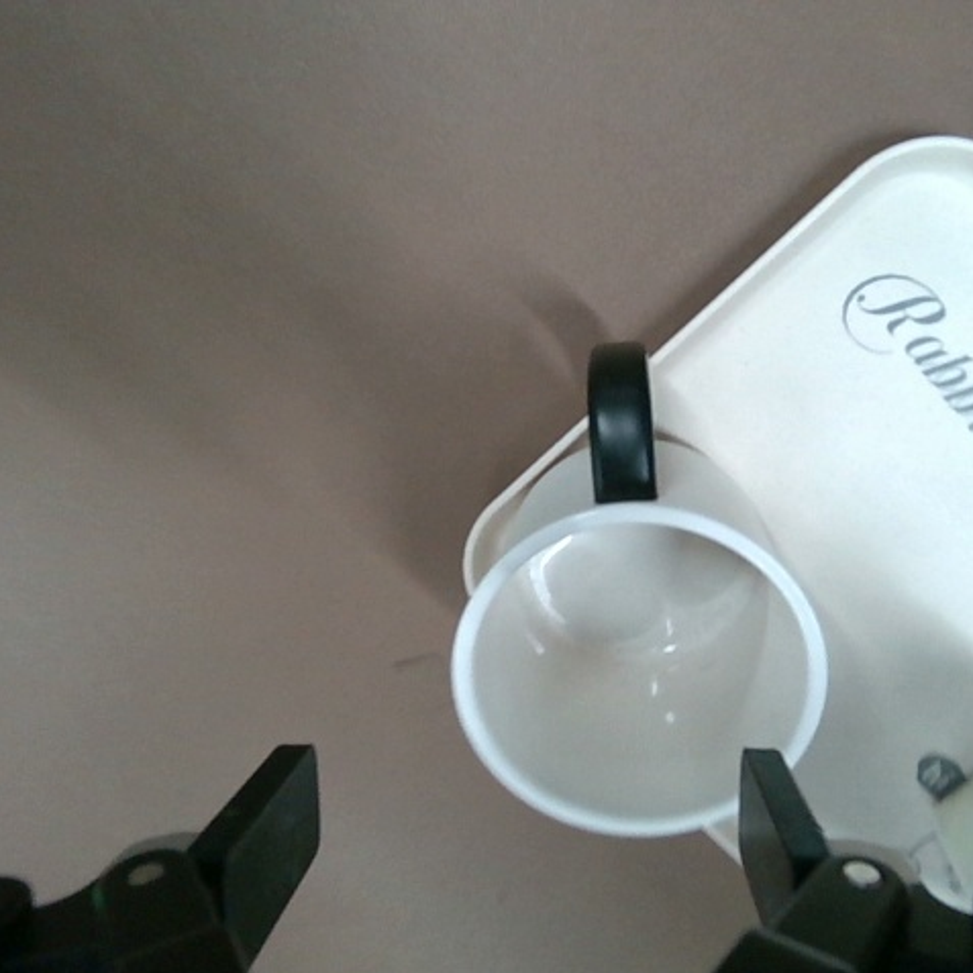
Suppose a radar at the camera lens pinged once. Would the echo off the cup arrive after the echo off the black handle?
yes
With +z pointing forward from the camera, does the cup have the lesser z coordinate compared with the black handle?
no
